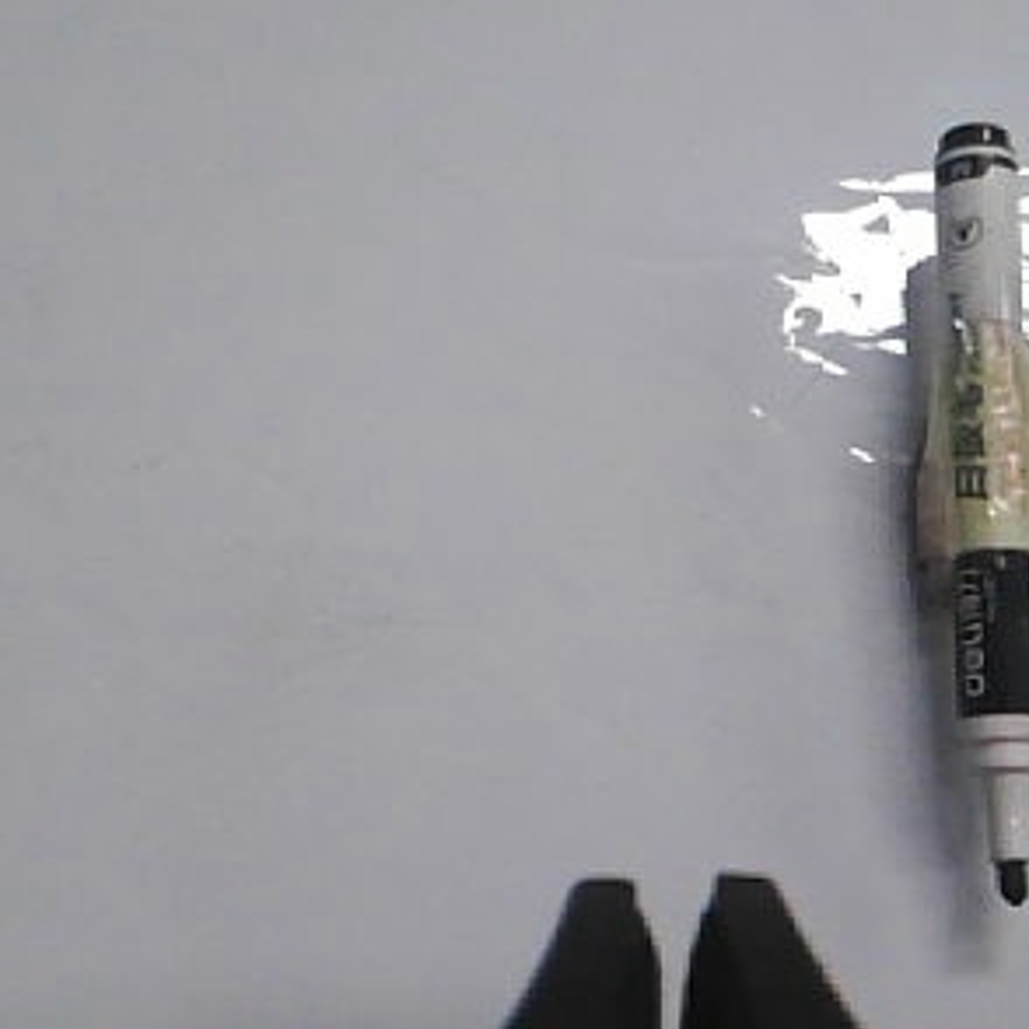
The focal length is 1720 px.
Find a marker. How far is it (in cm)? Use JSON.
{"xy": [978, 232], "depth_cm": 30.1}
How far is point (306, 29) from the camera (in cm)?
34.9
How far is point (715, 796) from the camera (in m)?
0.296
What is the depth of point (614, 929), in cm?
10.3
